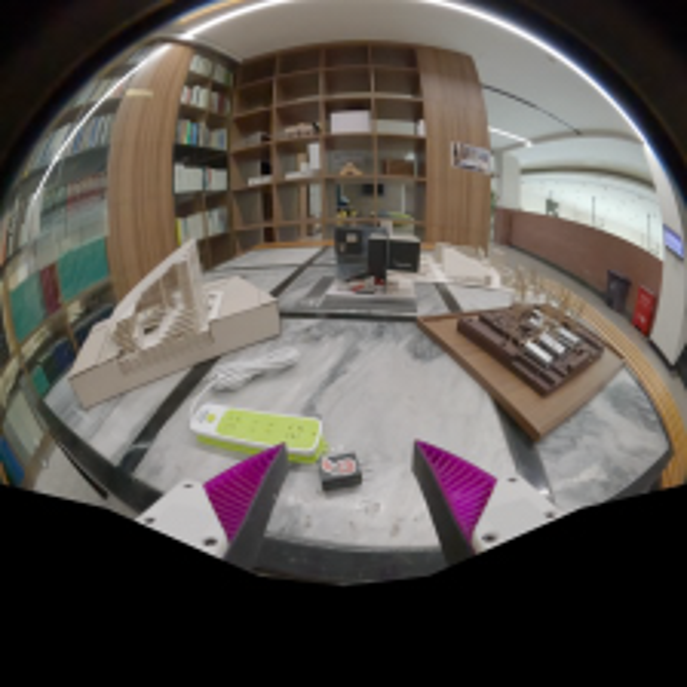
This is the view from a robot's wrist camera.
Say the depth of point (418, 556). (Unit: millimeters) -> 202 millimeters.
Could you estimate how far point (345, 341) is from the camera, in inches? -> 23.8 inches.
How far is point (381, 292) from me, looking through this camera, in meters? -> 0.873 meters.
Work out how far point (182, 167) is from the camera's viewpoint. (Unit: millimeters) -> 1666 millimeters.
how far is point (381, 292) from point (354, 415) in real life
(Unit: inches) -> 21.9 inches.
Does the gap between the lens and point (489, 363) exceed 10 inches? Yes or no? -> Yes.
